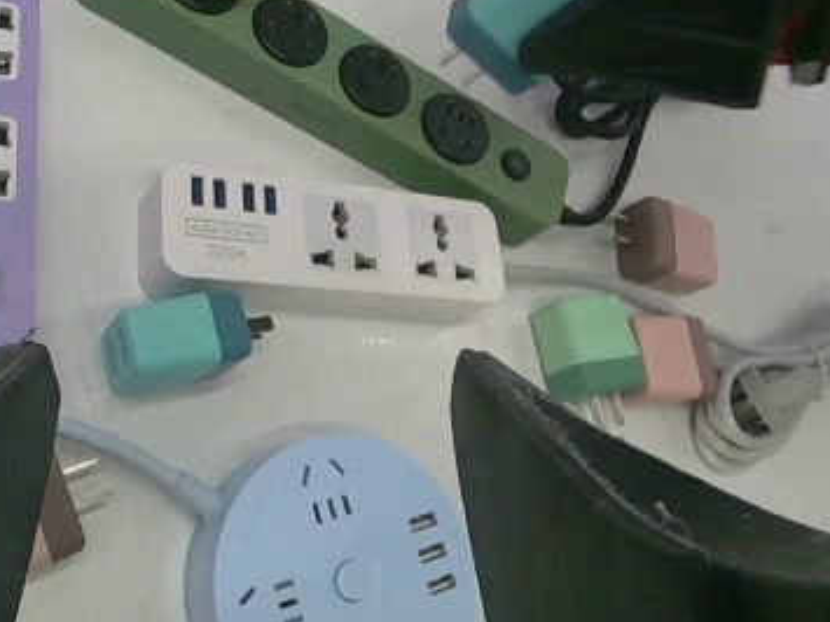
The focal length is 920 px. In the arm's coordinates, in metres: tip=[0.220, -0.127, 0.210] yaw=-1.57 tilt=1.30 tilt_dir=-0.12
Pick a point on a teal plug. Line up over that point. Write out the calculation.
Teal plug: at (167, 344)
Going straight down, the gripper lands at: (34, 500)
Offset right in the image ≈ 0.034 m
Offset up in the image ≈ 0.051 m
Image right, in the arm's axes = (cos(yaw), sin(yaw)) = (cos(-1.57), sin(-1.57)) = (0.001, -1.000)
Image up, in the arm's axes = (-sin(yaw), cos(yaw)) = (1.000, 0.001)
Move = offset right × image right + offset up × image up = 0.034 × (0.001, -1.000) + 0.051 × (1.000, 0.001) = (0.051, -0.034) m
Target = tip + move = (0.220, -0.127) + (0.051, -0.034) = (0.271, -0.161) m
Distance to move = √(0.051² + (-0.034)²) = 0.061 m
Lined up to begin with (within 0.02 m)? 0.061 ≥ 0.02, so no
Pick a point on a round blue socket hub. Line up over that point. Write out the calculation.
Round blue socket hub: at (328, 569)
Going straight down, the gripper lands at: (34, 500)
Offset right in the image ≈ 0.102 m
Offset up in the image ≈ -0.021 m
Image right, in the arm's axes = (cos(yaw), sin(yaw)) = (cos(-1.57), sin(-1.57)) = (0.001, -1.000)
Image up, in the arm's axes = (-sin(yaw), cos(yaw)) = (1.000, 0.001)
Move = offset right × image right + offset up × image up = 0.102 × (0.001, -1.000) + (-0.021) × (1.000, 0.001) = (-0.021, -0.102) m
Target = tip + move = (0.220, -0.127) + (-0.021, -0.102) = (0.199, -0.229) m
Distance to move = √((-0.021)² + (-0.102)²) = 0.104 m
Lined up to begin with (within 0.02 m)? 0.104 ≥ 0.02, so no
